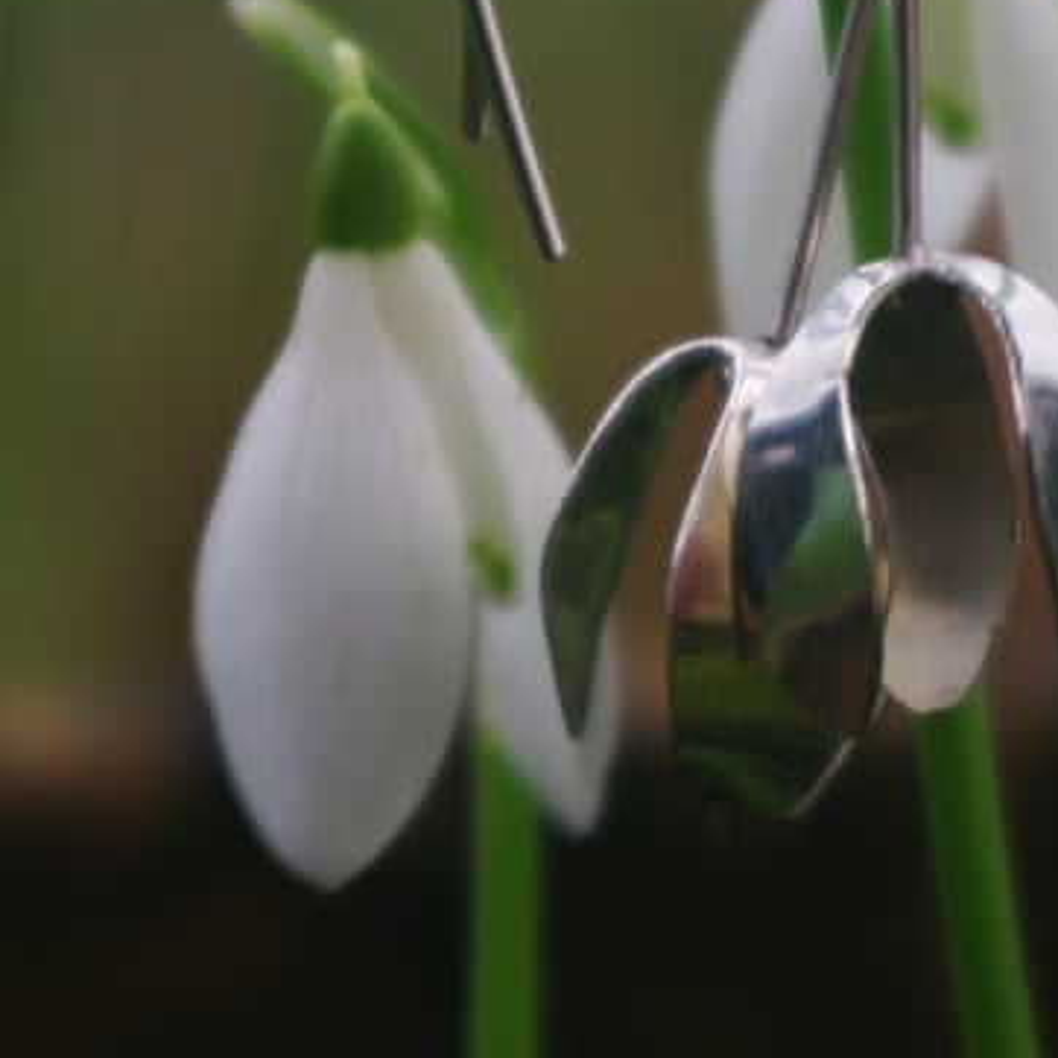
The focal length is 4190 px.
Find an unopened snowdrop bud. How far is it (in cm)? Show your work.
Pixel: (381, 542)
Opposite edges: (358, 869), (381, 115)
Size in the image = sqrt((381 - 358)^2 + (869 - 115)^2) = 754 px
Physical size: about 2.4 cm
Depth = focal length * physical size / size in the image = 4190 * 2.4 / 754 = 13.3 cm
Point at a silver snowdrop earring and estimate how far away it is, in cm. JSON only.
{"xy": [849, 381], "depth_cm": 11.5}
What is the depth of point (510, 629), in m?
0.140
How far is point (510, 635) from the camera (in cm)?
14.0
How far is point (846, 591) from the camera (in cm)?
11.3
